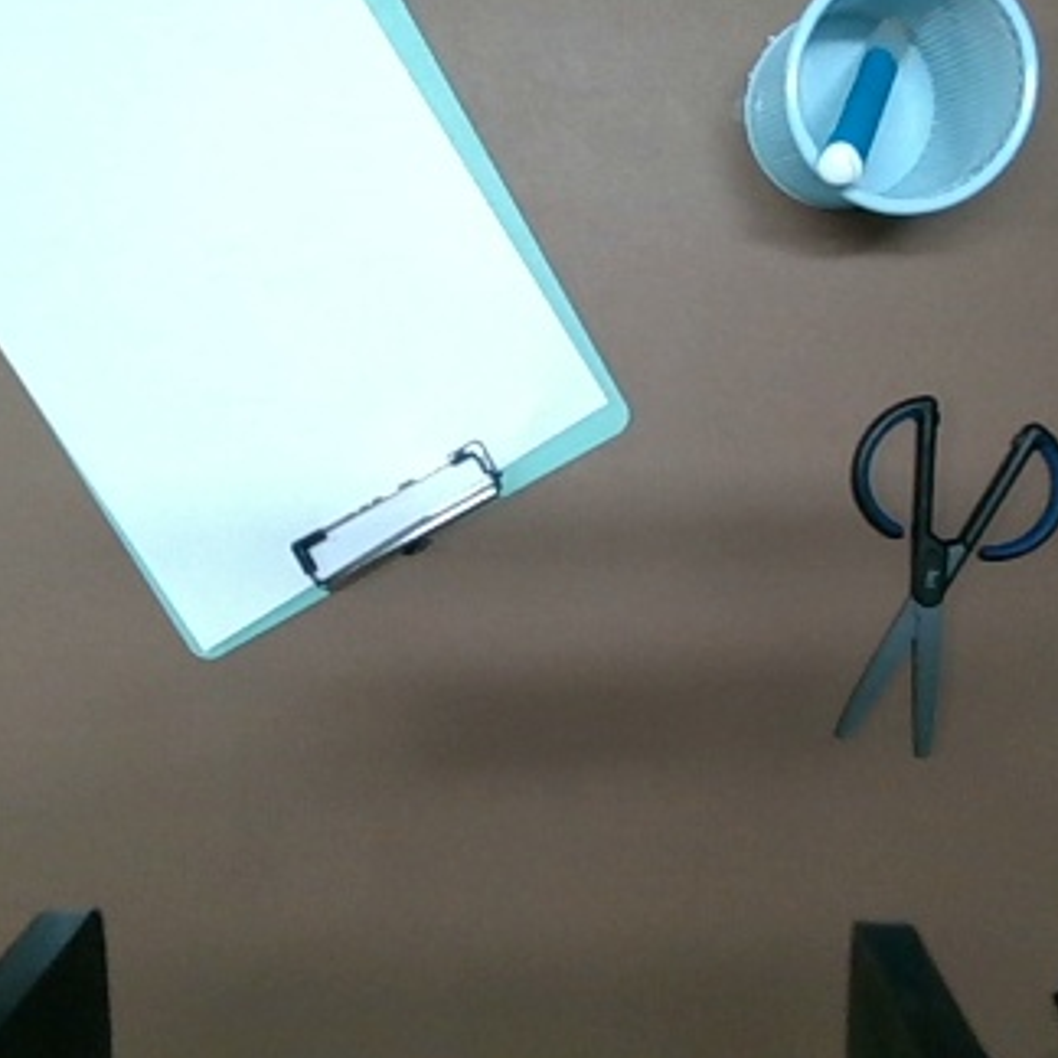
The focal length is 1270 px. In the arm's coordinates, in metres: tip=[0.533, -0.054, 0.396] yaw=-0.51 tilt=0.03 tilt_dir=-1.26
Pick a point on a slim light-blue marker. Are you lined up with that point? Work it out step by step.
Slim light-blue marker: at (844, 158)
Where the gripper would land: (521, 507)
Gap right in the picture: about 0.112 m
Gap up in the picture: about 0.134 m
Picture right, in the arm's axes = (cos(yaw), sin(yaw)) = (cos(-0.51), sin(-0.51)) = (0.873, -0.488)
Picture up, in the arm's axes = (-sin(yaw), cos(yaw)) = (0.488, 0.873)
Move = gap right * picture right + gap up * picture up = 0.112 * (0.873, -0.488) + 0.134 * (0.488, 0.873) = (0.163, 0.062) m
New position = tip + move = (0.533, -0.054) + (0.163, 0.062) = (0.696, 0.008) m
Distance to move = sqrt(0.163^2 + 0.062^2) = 0.174 m
Lined up (within 0.02 m)? 0.174 >= 0.02, so no
